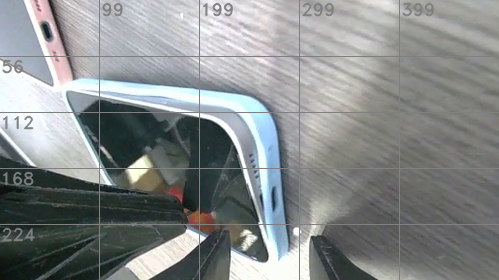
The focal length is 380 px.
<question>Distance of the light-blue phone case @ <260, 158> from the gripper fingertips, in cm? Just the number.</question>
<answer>3.5</answer>
